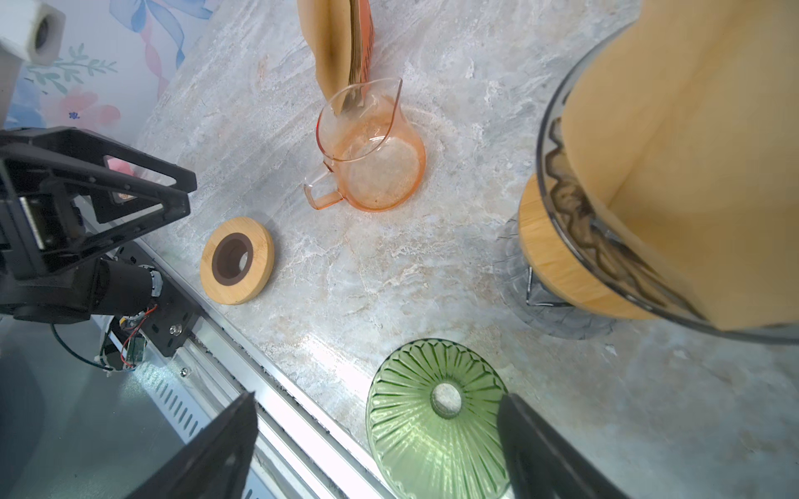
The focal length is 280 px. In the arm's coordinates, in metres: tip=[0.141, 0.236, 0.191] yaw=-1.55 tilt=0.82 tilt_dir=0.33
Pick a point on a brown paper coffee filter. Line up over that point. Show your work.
Brown paper coffee filter: at (692, 151)
Going straight down, the gripper lands at: (432, 370)
Gap right in the picture ≈ 0.129 m
Gap up in the picture ≈ 0.089 m
Picture right, in the arm's axes = (cos(yaw), sin(yaw)) = (cos(-1.55), sin(-1.55)) = (0.021, -1.000)
Picture up, in the arm's axes = (-sin(yaw), cos(yaw)) = (1.000, 0.021)
Move = gap right × picture right + gap up × picture up = 0.129 × (0.021, -1.000) + 0.089 × (1.000, 0.021) = (0.092, -0.127) m
New position = tip + move = (0.141, 0.236) + (0.092, -0.127) = (0.233, 0.109) m
Distance to move = √(0.092² + (-0.127)²) = 0.157 m
Lined up before the move (within 0.02 m)? 0.157 ≥ 0.02, so no
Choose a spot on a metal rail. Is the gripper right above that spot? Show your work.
Metal rail: at (259, 354)
Going straight down, the gripper lands at: (432, 370)
Gap right in the picture ≈ -0.201 m
Gap up in the picture ≈ 0.010 m
Picture right, in the arm's axes = (cos(yaw), sin(yaw)) = (cos(-1.55), sin(-1.55)) = (0.021, -1.000)
Picture up, in the arm's axes = (-sin(yaw), cos(yaw)) = (1.000, 0.021)
Move = gap right × picture right + gap up × picture up = -0.201 × (0.021, -1.000) + 0.010 × (1.000, 0.021) = (0.006, 0.201) m
New position = tip + move = (0.141, 0.236) + (0.006, 0.201) = (0.147, 0.437) m
Distance to move = √(0.006² + 0.201²) = 0.201 m
Lined up (within 0.02 m)? 0.201 ≥ 0.02, so no
